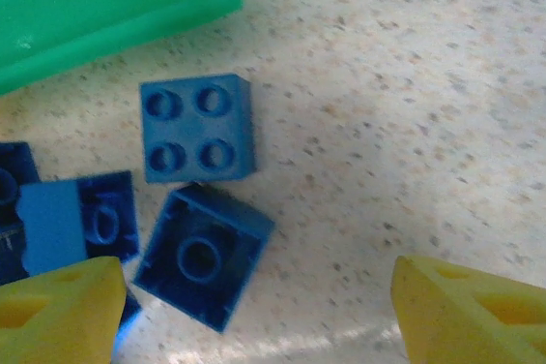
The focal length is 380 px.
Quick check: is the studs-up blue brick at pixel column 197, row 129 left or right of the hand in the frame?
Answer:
left
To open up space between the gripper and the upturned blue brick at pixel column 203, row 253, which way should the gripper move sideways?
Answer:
right
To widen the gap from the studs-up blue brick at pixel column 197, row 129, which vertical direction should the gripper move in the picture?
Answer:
down
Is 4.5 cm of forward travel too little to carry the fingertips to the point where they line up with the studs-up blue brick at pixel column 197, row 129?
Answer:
No
